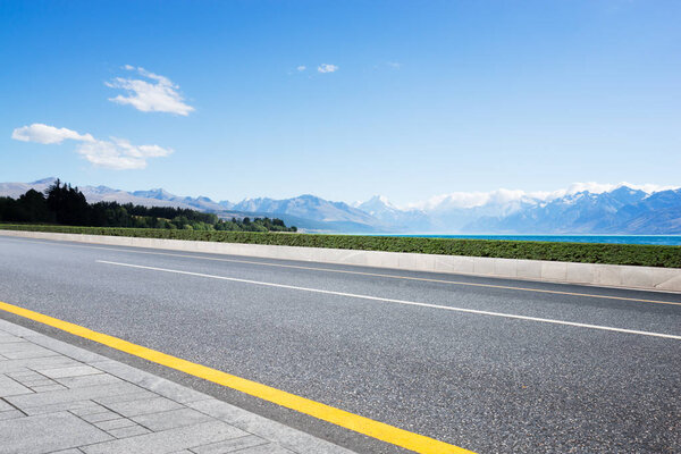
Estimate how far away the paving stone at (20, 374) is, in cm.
375.6
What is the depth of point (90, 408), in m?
3.082
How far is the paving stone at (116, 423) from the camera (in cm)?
288.3
